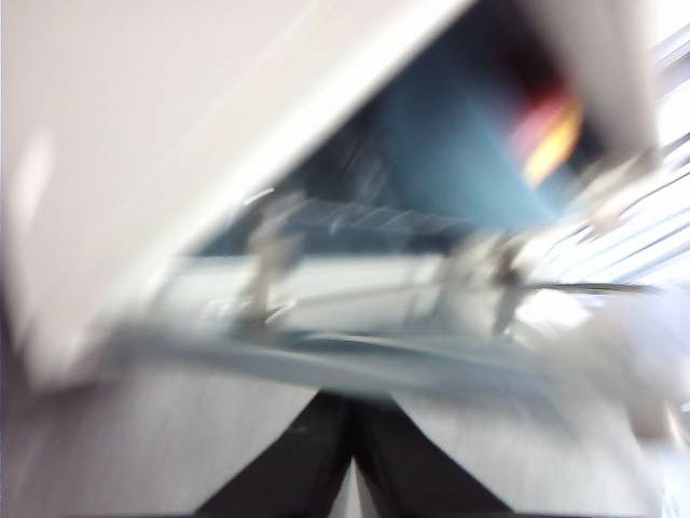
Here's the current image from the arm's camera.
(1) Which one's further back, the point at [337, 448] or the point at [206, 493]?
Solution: the point at [206, 493]
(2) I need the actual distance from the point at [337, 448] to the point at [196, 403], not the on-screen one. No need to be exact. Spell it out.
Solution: fifteen centimetres
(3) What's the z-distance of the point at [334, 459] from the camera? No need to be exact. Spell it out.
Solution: nine centimetres
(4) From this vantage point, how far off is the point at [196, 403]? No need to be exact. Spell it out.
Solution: twenty-two centimetres
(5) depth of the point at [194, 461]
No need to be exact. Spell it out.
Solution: twenty-one centimetres
